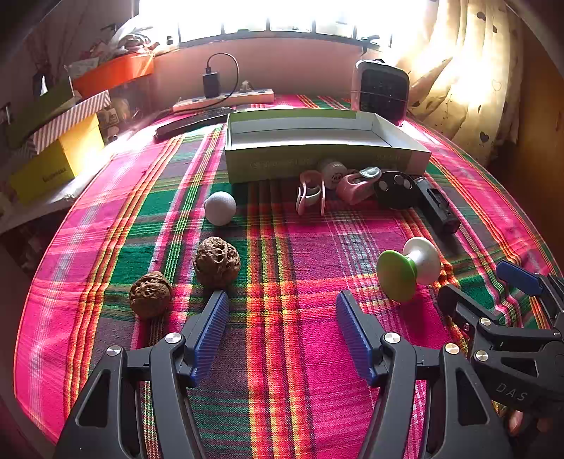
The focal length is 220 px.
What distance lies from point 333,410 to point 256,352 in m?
0.052

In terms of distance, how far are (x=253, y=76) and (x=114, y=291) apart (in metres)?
0.662

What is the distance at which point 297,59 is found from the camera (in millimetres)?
486

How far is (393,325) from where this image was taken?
0.363ft

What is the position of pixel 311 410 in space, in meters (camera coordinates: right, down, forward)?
(0.014, 0.084, 0.081)

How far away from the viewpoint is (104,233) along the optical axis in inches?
6.34

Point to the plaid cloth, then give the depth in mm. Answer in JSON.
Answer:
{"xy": [282, 353], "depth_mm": 104}

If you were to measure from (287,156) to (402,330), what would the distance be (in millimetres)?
165

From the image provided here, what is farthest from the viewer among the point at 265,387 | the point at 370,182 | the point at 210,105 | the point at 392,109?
the point at 210,105

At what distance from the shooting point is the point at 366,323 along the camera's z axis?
3.27 inches

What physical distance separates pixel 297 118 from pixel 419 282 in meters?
0.279

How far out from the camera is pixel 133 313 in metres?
0.113

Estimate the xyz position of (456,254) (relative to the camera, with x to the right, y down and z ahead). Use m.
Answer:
(0.154, 0.013, 0.146)

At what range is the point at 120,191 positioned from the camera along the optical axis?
0.208 m

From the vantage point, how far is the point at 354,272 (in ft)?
0.452

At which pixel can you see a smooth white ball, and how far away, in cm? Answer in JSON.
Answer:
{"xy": [219, 208], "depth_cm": 15.3}

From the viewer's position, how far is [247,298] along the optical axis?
0.126 metres

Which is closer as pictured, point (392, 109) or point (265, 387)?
point (265, 387)

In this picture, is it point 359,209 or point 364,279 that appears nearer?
point 364,279
